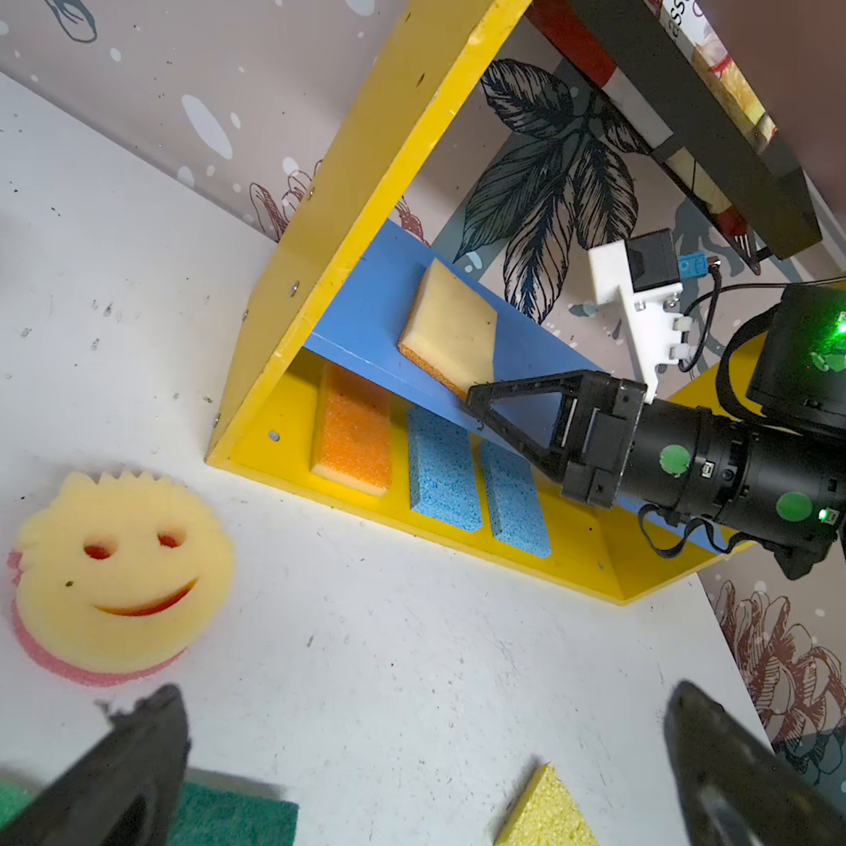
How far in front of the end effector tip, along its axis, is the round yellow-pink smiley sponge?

About 13.9 centimeters

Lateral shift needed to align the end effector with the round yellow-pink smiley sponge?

Left by 15.6 centimeters

